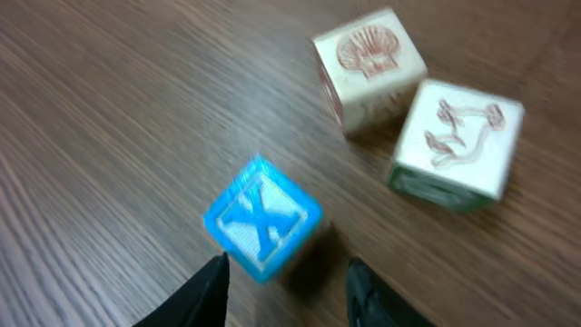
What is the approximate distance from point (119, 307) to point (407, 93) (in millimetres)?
146

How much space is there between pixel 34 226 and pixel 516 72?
23.4 centimetres

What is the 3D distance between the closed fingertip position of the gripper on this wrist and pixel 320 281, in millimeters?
24

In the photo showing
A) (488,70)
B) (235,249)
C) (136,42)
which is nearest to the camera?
(235,249)

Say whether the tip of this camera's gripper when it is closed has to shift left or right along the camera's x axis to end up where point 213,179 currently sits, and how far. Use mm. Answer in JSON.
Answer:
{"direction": "left", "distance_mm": 33}

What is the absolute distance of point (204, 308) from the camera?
6.8 centimetres

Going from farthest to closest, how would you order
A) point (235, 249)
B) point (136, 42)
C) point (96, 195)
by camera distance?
point (136, 42) → point (96, 195) → point (235, 249)

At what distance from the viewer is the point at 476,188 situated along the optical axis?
0.083 m

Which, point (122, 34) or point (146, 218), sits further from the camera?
point (122, 34)

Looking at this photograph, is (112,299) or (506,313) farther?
(112,299)

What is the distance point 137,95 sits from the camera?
0.157 meters

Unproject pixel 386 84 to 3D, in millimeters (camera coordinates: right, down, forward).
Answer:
(33, -26, 98)

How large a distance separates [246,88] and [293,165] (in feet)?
0.154

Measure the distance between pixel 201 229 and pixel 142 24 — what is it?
0.424 ft

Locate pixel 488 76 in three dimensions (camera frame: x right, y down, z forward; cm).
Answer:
(8.4, -3.6, 12.1)

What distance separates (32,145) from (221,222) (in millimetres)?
143

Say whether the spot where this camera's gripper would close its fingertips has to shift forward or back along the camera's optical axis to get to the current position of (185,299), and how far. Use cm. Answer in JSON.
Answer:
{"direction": "back", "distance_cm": 3.0}

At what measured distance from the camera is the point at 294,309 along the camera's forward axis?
0.111 meters

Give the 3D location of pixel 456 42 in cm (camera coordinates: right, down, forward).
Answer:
(7.4, -5.3, 12.9)

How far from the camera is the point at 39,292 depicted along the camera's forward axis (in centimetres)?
13.6

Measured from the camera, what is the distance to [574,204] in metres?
0.102

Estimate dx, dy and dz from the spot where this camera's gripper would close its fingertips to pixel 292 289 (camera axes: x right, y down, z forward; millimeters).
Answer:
(2, 14, 18)

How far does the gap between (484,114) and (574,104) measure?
0.056m

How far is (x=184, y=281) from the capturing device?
12.3 cm

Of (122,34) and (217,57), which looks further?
(122,34)

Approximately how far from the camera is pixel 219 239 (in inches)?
3.66

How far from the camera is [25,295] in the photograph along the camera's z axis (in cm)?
13.7
